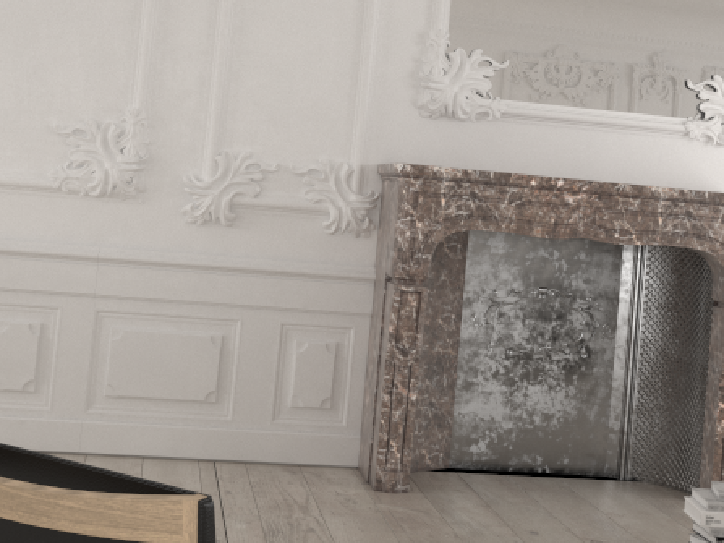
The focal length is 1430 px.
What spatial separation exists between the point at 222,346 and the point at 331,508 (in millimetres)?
979

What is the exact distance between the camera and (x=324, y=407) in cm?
591

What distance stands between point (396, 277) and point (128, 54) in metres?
1.41

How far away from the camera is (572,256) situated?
6.14m

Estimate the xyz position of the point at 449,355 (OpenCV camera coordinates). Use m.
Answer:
(0.37, 0.35, 6.06)

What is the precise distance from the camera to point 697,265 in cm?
595

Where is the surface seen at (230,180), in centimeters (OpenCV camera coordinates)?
(-53, -37, 579)

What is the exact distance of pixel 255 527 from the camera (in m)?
4.80

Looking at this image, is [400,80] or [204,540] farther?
[400,80]

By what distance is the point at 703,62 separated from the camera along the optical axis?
6.06 meters

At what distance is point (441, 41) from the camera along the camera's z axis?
5863 mm

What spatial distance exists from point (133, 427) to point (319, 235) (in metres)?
1.05

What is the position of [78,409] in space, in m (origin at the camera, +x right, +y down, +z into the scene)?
(-1.11, 0.53, 5.79)

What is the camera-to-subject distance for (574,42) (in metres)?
5.98

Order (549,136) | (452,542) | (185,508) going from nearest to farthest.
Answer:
(185,508) → (452,542) → (549,136)

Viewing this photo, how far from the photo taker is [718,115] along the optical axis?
6050mm

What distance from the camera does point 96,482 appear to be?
1652 mm

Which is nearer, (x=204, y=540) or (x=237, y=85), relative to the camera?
(x=204, y=540)

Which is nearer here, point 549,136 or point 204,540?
point 204,540

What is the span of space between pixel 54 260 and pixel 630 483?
2.54 meters

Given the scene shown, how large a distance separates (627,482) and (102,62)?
9.12 feet

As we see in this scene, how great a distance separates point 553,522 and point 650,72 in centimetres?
201

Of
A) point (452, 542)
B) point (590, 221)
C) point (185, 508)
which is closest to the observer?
point (185, 508)
